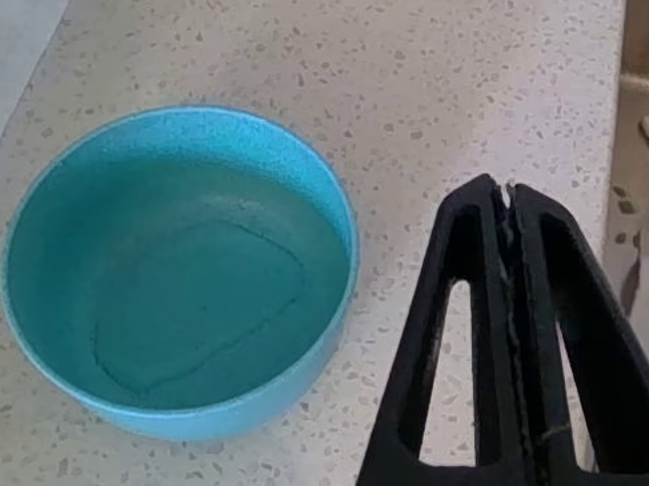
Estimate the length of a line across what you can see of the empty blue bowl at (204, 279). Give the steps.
Physical size ≈ 11.1 cm
Opposite edges: (35, 182), (331, 351)
Size in pixels = √((331 − 35)² + (351 − 182)²) = 341 px
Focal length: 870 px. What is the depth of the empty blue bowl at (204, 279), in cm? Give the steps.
Depth = focal length × physical size / size in pixels = 870 × 11.1 / 341 = 28.3 cm
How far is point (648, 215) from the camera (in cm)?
59.9
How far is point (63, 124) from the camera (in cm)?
35.2
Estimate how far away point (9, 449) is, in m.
0.303
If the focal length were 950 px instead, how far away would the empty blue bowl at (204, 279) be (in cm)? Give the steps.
Depth = focal length × physical size / size in pixels = 950 × 11.1 / 341 = 30.9 cm
